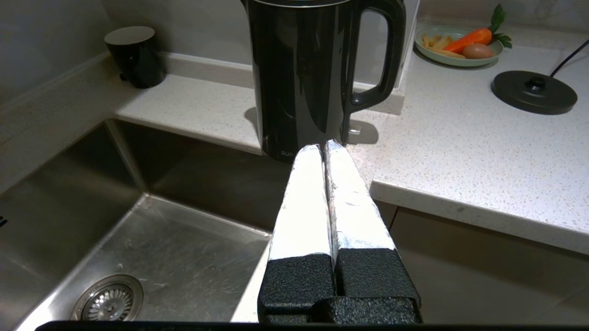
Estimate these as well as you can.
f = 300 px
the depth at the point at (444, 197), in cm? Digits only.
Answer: 40.9
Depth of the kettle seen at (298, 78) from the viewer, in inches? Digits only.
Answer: 14.2
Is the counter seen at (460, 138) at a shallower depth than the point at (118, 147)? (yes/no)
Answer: yes
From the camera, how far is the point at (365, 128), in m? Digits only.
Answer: 0.514
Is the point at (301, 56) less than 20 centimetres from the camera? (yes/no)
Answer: no
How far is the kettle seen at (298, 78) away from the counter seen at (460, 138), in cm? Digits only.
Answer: 31.1
